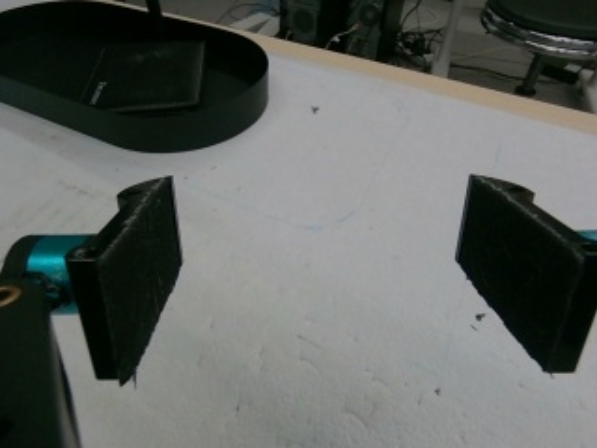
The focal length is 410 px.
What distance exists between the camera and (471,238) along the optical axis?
0.358 ft

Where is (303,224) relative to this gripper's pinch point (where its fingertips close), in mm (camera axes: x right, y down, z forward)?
(-3, -6, 132)

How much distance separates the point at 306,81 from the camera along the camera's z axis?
0.368 m

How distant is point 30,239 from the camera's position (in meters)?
0.086

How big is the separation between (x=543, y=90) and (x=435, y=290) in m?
1.850

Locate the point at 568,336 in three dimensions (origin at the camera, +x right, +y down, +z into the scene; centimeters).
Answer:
(5.1, 2.1, 7.8)

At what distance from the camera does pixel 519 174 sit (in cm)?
28.4

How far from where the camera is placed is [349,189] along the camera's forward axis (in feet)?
0.877

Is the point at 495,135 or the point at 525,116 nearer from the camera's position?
the point at 495,135

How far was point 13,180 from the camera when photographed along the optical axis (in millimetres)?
263

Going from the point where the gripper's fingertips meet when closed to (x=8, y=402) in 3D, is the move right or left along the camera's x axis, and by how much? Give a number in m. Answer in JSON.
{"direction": "left", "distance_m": 0.041}

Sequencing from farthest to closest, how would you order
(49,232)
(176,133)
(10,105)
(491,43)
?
(491,43) > (10,105) > (176,133) > (49,232)

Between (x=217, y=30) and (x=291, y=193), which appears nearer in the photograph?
(x=291, y=193)

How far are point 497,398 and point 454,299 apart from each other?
1.99 inches

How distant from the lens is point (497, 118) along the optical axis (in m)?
0.333

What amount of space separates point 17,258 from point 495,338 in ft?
0.645

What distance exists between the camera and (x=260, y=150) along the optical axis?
29.4 cm

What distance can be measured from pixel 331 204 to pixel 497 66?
6.367ft

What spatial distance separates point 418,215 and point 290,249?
0.084 m

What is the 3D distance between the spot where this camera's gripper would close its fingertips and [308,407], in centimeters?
9.2

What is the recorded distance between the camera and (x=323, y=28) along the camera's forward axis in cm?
151.3

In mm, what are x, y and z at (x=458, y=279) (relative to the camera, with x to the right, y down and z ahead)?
(85, 30, 220)

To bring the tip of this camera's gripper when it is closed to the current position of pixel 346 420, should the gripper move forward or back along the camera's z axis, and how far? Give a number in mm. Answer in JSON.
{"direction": "forward", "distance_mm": 55}

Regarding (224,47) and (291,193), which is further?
(224,47)

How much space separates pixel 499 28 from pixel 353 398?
0.953 metres

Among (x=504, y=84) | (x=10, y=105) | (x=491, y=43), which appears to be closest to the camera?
(x=10, y=105)

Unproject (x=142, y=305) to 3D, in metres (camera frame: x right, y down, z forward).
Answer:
(-0.035, 0.018, 0.090)
